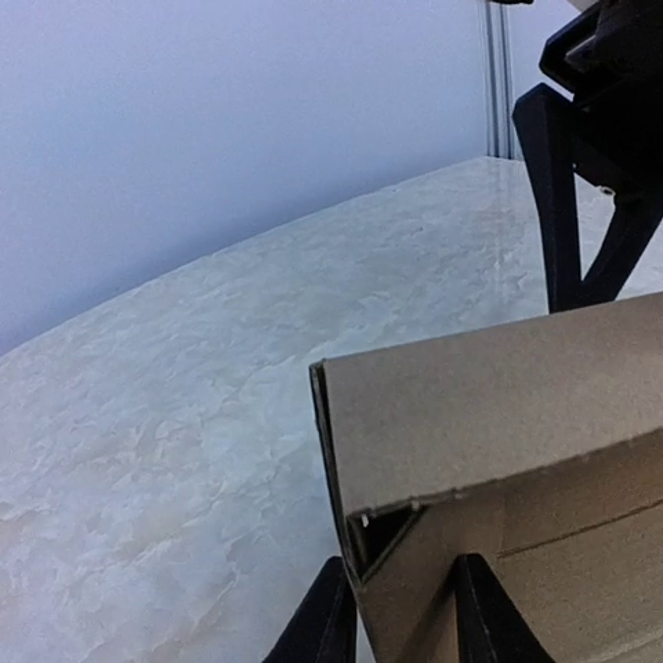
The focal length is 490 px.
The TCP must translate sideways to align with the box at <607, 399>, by 0.034 m right.
